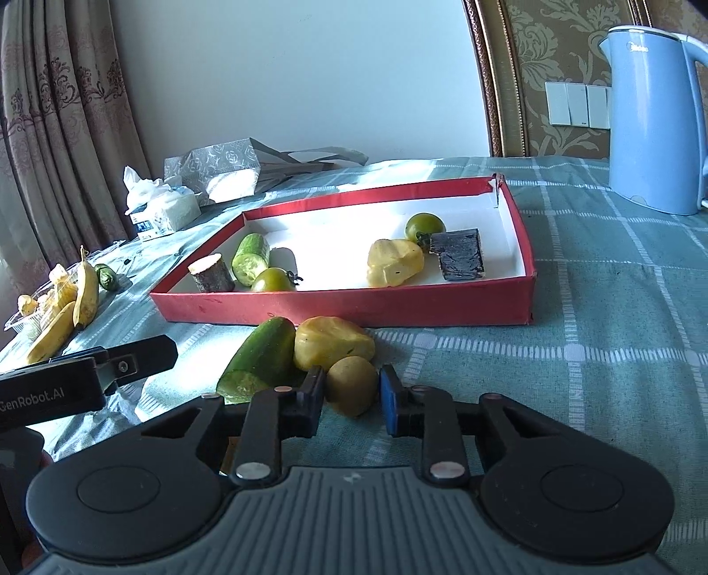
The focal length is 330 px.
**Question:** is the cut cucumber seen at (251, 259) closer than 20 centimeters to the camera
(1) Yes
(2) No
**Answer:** 2

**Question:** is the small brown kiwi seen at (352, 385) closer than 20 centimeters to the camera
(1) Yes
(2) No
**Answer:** 1

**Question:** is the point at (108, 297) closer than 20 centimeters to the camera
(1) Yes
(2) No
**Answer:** 2

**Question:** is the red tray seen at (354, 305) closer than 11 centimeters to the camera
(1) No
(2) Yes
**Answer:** 1

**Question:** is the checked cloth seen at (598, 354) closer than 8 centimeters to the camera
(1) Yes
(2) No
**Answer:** 2

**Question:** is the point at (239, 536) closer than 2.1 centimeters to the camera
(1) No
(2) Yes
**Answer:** 1

